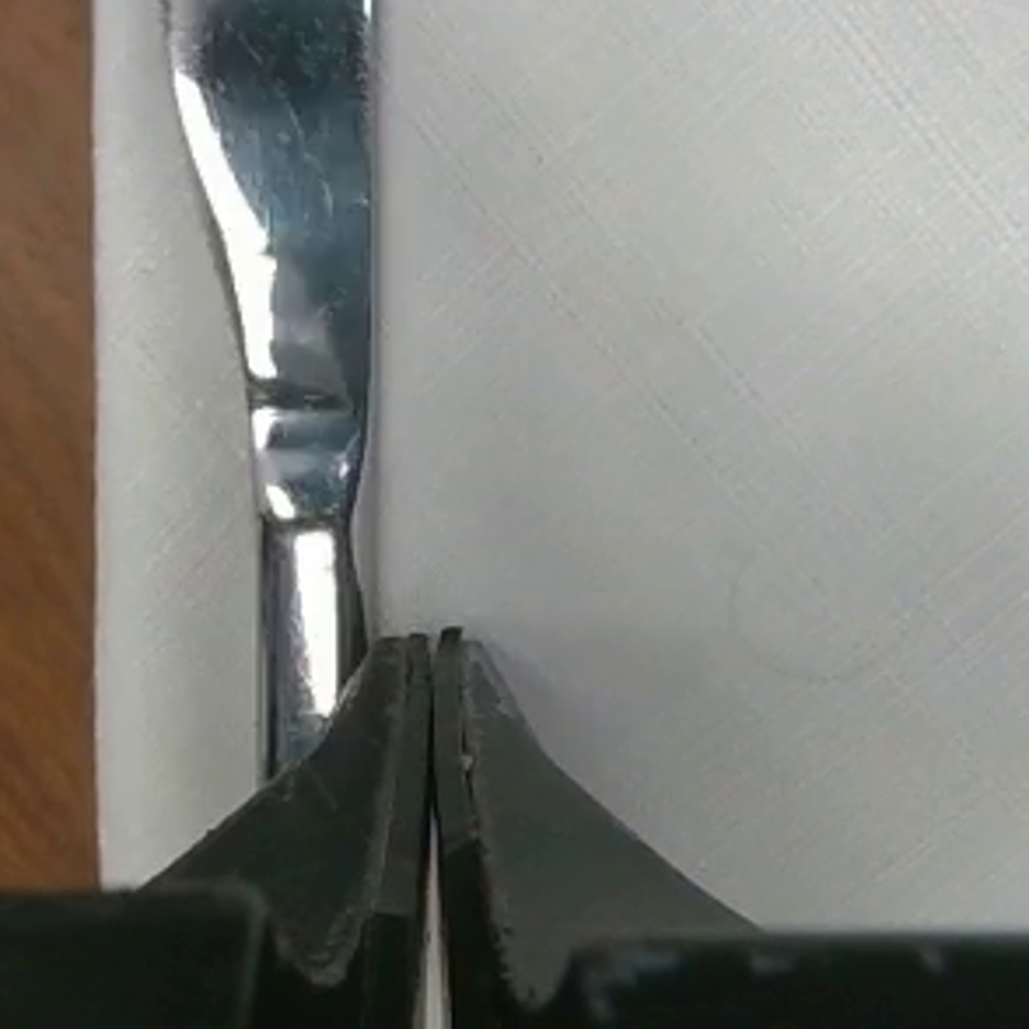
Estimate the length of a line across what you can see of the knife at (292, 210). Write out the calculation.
Physical size ≈ 1.7 cm
Edges: (204, 210), (372, 210)
Size in the image = 372 - 204 = 168 px
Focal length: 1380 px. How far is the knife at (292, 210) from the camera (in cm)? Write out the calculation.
Distance from the camera = focal length × physical size / size in the image = 1380 × 1.7 / 168 = 14.0 cm
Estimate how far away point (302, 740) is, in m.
0.15
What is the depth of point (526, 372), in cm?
14.3
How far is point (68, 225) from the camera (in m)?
0.15
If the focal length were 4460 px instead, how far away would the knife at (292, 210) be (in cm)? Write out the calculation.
Distance from the camera = focal length × physical size / size in the image = 4460 × 1.7 / 168 = 45.1 cm
